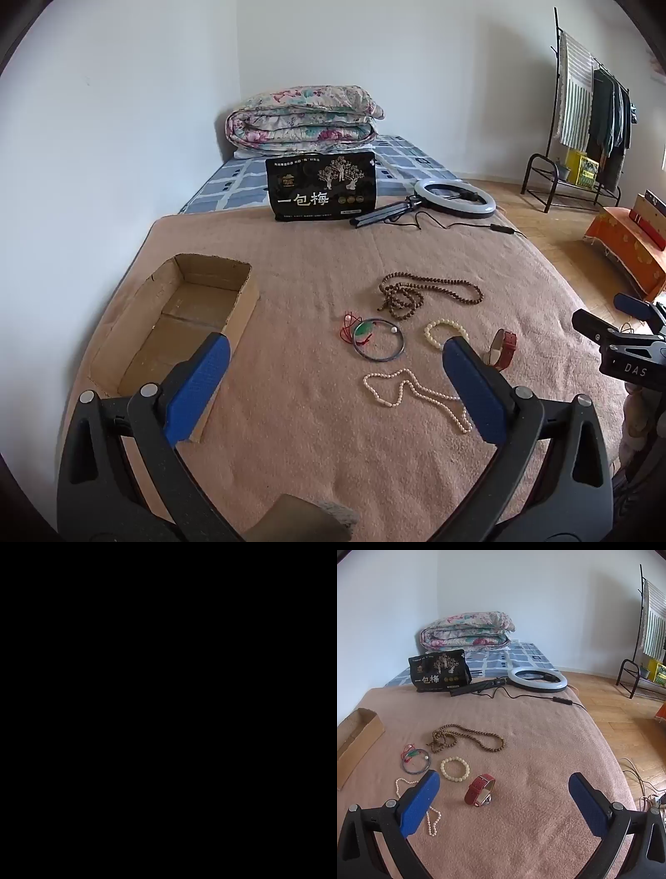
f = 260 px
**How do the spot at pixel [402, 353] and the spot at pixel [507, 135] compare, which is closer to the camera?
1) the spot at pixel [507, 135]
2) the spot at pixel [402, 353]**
2

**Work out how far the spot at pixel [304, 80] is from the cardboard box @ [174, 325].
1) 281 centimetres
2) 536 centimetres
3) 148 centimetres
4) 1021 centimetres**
3

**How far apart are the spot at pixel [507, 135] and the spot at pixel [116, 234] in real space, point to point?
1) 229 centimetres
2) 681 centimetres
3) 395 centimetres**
1

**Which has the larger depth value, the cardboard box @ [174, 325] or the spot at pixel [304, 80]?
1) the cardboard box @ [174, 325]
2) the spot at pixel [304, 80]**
2

